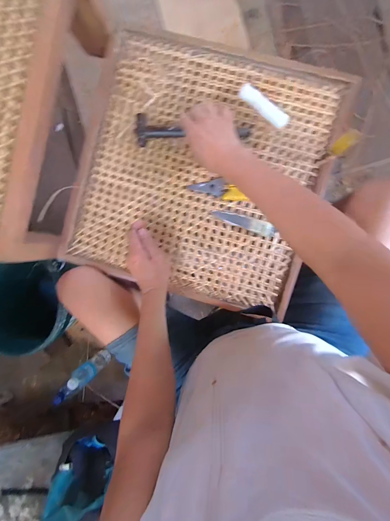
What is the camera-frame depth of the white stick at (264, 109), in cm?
45.8
